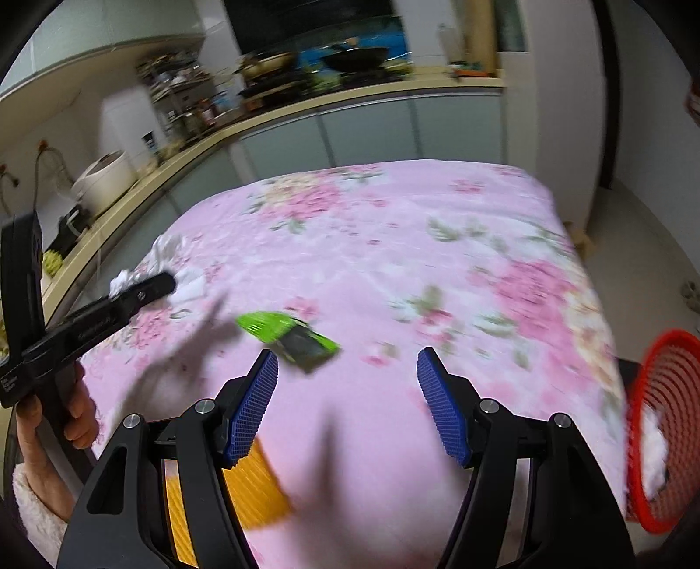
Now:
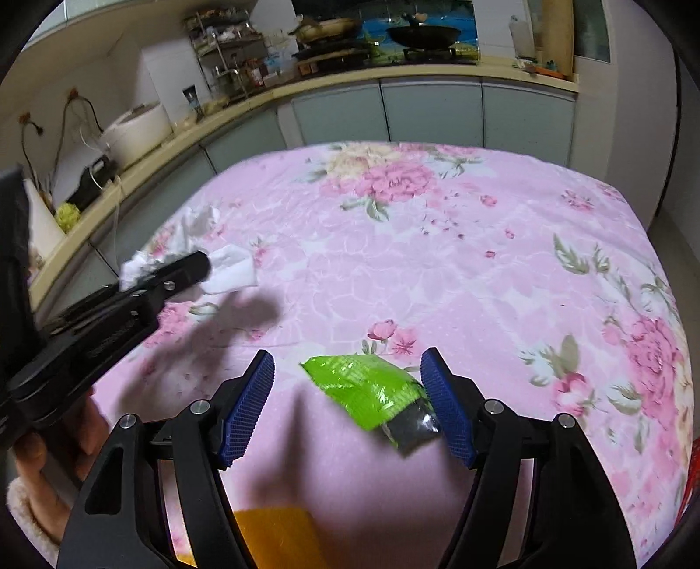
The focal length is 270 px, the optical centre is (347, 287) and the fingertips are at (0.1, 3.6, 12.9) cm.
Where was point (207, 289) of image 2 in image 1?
[172, 300]
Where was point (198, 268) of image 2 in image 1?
[165, 285]
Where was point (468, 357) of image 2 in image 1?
[350, 311]
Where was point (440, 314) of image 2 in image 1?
[333, 287]
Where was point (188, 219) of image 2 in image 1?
[160, 246]
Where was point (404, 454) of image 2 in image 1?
[306, 372]
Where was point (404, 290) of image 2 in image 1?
[310, 276]
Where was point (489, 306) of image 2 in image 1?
[368, 276]
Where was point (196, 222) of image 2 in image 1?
[166, 247]
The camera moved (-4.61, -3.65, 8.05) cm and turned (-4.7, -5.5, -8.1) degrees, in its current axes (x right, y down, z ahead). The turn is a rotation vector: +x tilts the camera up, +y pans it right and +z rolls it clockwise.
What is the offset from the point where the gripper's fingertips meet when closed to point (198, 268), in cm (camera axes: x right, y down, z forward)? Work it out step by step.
Same point in image 1: (165, 285)
Lens distortion: too large to triangulate
Depth ≈ 14.9 cm
Right of the camera ≈ -9.2 cm
Down from the camera ≈ -1.2 cm
From the fingertips = (right, down, depth) − fingertips = (-9.2, -1.2, 14.9) − (0.1, 3.6, 12.9) = (-9.3, -4.8, 2.0) cm
Between the fingers? no
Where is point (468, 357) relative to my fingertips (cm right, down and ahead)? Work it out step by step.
Same point in image 1: (350, 311)
Lens distortion: too large to triangulate
Depth ≈ 13.6 cm
Right of the camera ≈ 6.8 cm
Down from the camera ≈ 3.9 cm
From the fingertips = (right, down, depth) − fingertips = (6.8, 3.9, 13.6) − (0.1, 3.6, 12.9) = (6.7, 0.3, 0.7) cm
Between the fingers? no
